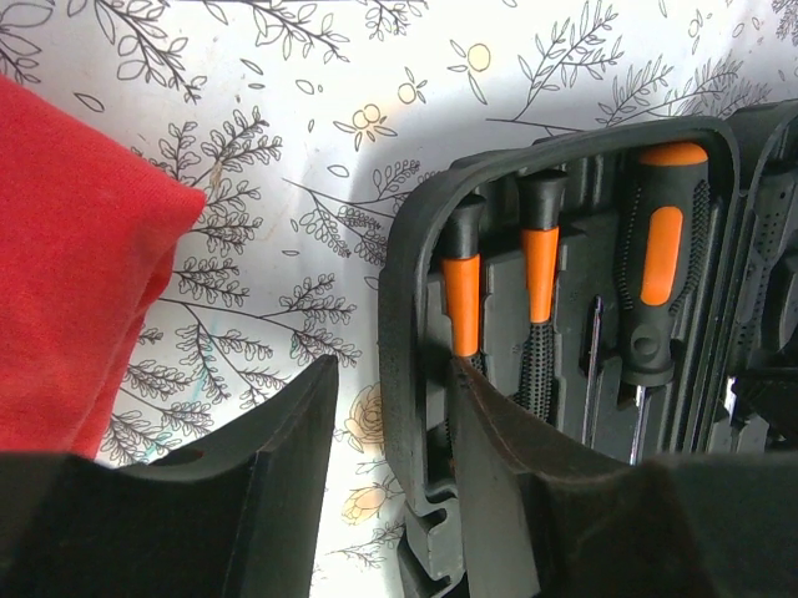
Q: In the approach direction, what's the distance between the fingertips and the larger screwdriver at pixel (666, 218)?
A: 5cm
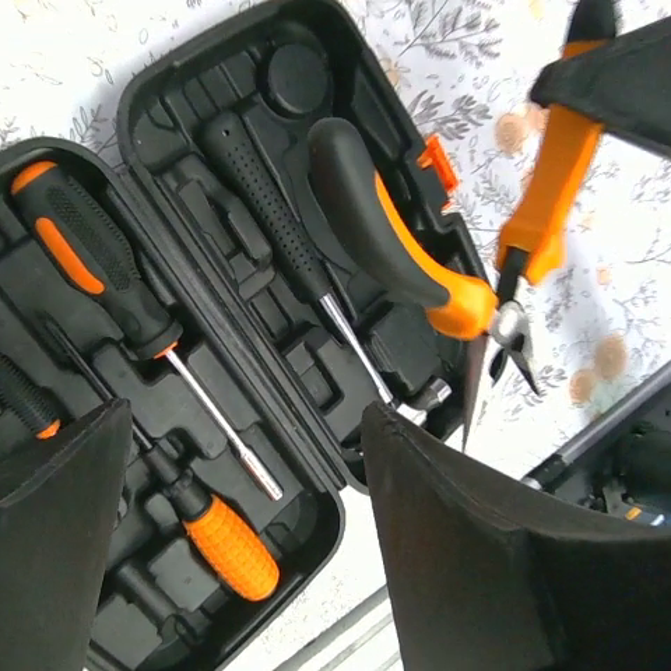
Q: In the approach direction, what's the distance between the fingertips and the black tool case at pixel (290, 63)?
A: 21cm
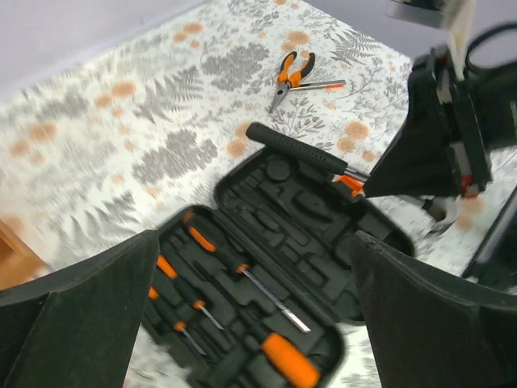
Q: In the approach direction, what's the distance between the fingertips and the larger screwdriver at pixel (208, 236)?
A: 13cm
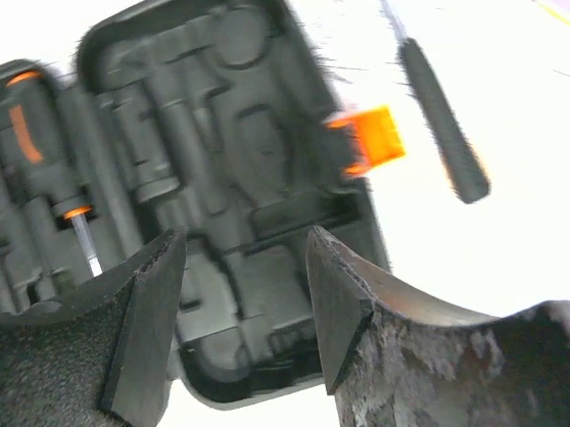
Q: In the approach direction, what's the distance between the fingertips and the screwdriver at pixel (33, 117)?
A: 11cm
